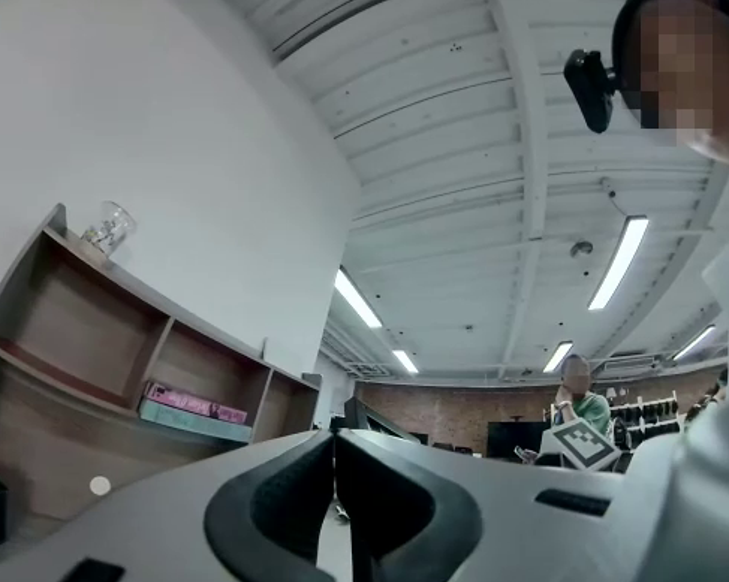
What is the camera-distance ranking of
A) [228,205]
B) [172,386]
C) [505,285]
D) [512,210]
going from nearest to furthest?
[172,386], [228,205], [512,210], [505,285]

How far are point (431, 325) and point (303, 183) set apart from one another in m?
3.043

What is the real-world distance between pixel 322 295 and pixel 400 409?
5.035m

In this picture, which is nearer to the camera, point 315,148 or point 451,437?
point 315,148

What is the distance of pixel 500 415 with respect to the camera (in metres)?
4.266

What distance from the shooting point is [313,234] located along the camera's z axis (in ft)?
3.615

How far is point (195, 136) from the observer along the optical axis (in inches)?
21.94

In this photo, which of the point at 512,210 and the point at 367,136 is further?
the point at 512,210

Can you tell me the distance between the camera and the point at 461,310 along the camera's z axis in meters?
3.130

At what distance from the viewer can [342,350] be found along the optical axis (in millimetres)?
4739

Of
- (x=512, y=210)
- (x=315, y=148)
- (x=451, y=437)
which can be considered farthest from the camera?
(x=451, y=437)

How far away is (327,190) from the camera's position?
1292 millimetres

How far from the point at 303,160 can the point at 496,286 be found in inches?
99.01

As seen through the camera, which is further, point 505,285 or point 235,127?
point 505,285

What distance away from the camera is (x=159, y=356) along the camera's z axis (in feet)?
1.308

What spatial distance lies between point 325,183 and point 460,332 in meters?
3.220

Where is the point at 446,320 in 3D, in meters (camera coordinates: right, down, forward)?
(1.267, 0.437, 3.396)

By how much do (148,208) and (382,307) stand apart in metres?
3.073

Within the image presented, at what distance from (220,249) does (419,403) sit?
5570mm

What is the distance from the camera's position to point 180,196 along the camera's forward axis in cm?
50.8

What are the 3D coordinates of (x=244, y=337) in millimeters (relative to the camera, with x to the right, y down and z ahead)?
(-384, 144, 650)

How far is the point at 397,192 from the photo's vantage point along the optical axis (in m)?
1.881

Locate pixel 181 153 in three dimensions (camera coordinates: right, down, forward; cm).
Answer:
(-53.3, -44.8, 51.4)
